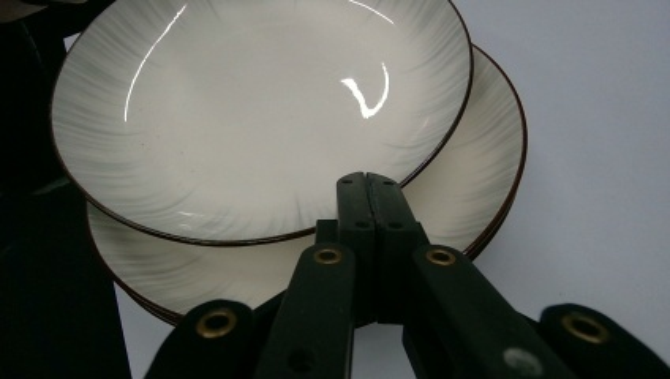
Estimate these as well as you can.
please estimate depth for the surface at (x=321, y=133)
Looks like 18.7 cm.
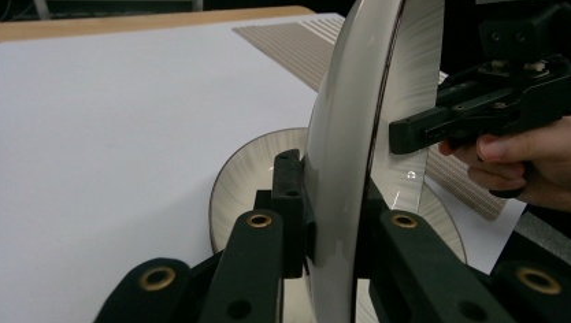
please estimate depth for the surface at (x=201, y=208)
Looks like 23.5 cm.
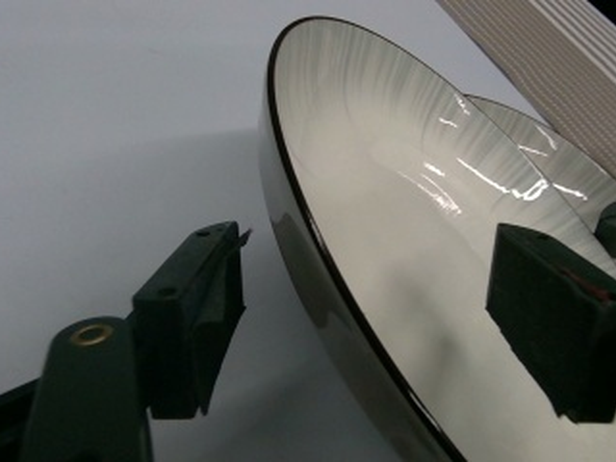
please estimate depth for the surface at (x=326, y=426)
Looks like 14.2 cm.
